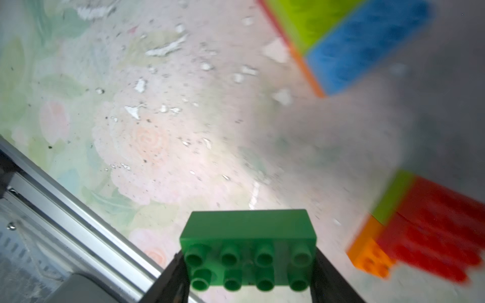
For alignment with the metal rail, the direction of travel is left.
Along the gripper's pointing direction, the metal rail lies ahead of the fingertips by 8.3 cm.
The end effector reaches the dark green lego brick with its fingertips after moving 0.1 cm right, 2.0 cm up and 1.2 cm back.
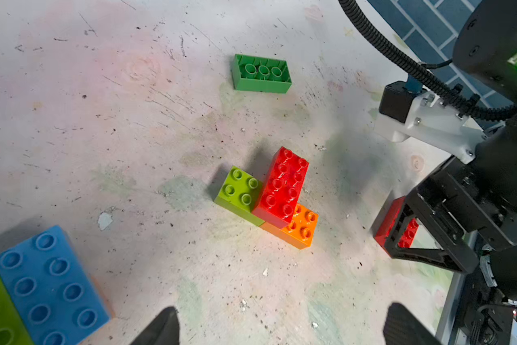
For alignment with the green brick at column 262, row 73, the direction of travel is left.
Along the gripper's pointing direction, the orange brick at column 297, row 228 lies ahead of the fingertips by 13.3 cm.
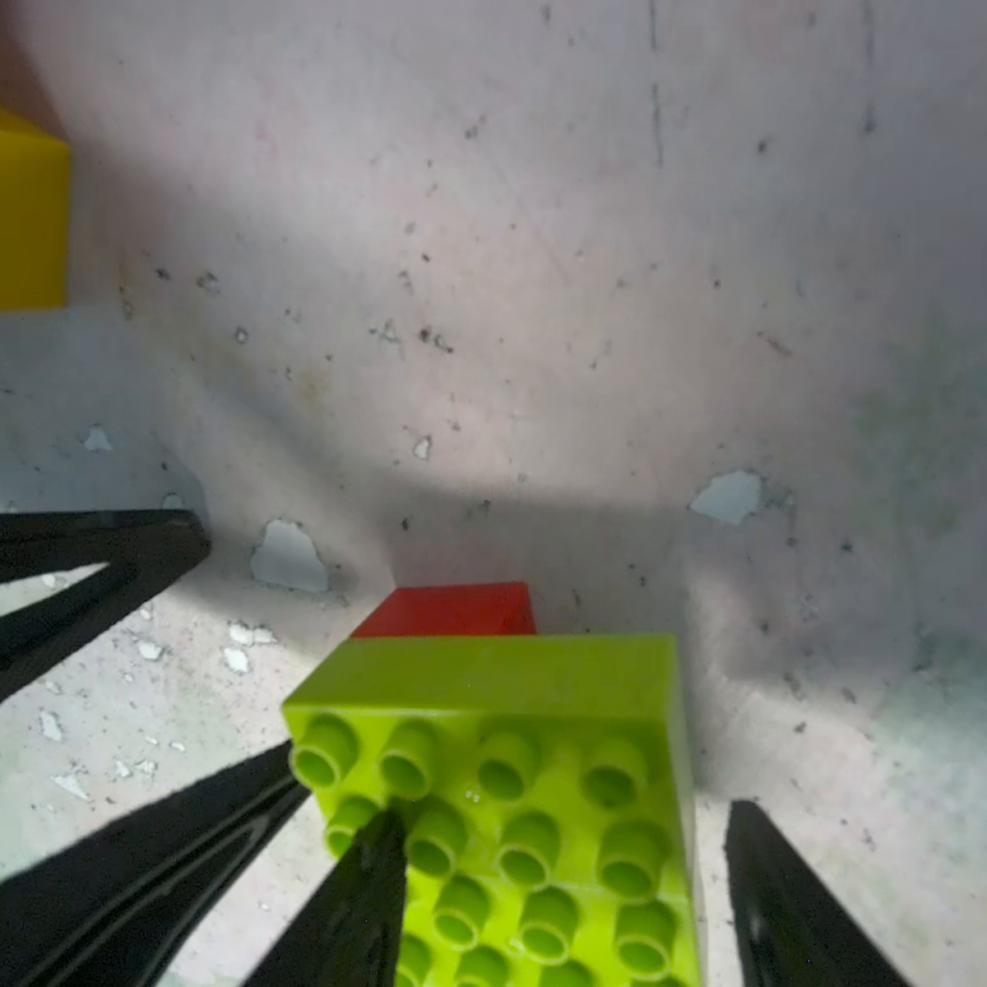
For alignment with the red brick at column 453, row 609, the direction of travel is left.
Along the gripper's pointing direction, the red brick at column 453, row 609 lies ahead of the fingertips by 3.0 cm.
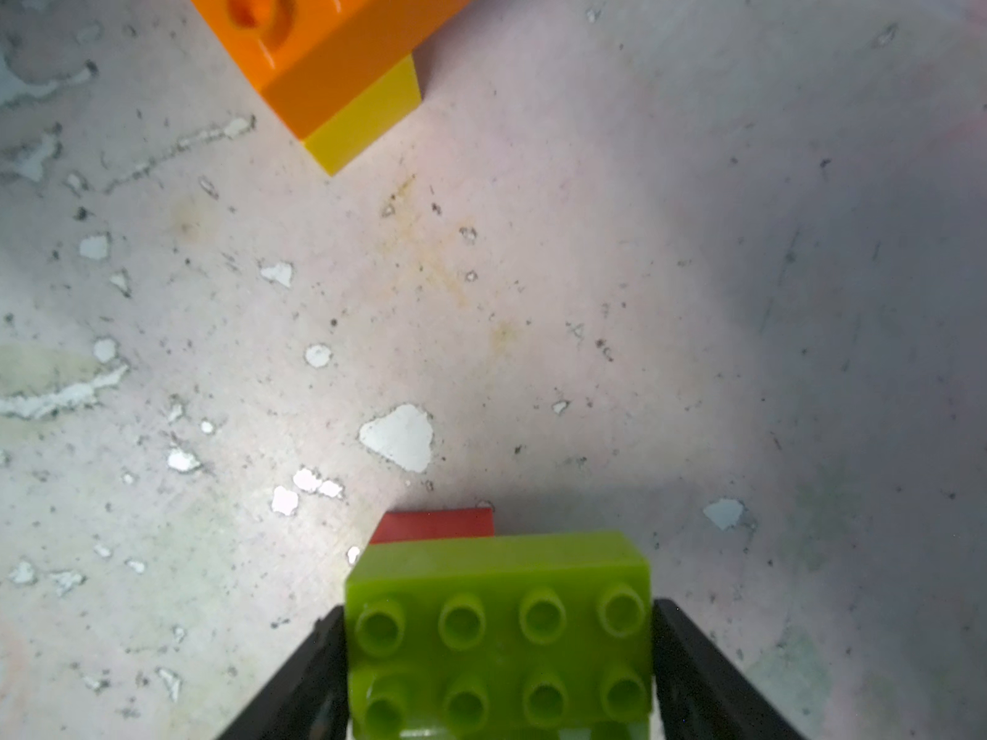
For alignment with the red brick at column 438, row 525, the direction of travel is left.
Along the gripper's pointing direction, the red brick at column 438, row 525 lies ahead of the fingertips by 2.5 cm.
